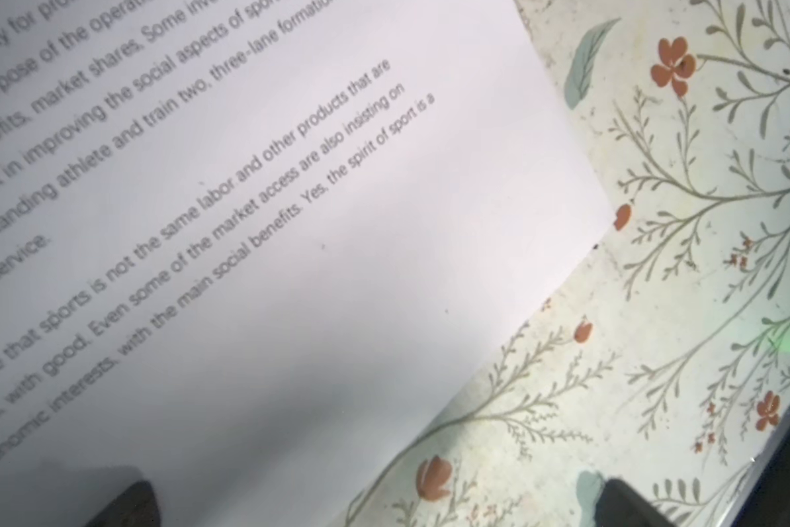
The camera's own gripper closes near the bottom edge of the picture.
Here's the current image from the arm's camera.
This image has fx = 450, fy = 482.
Q: What advance is still needed to bring the fingertips level with the paper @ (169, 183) (centimeters)? Answer in JSON.
A: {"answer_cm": 3.0}
Q: Where is the paper left-right relative to the gripper fingers, and how far (centimeters)? Answer in JSON. Positive means left.
A: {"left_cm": 4.3}
Q: wrist camera vertical offset from the tool axis to the paper
[centimeters] Answer in JSON. Count up as positive.
A: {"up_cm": 5.7}
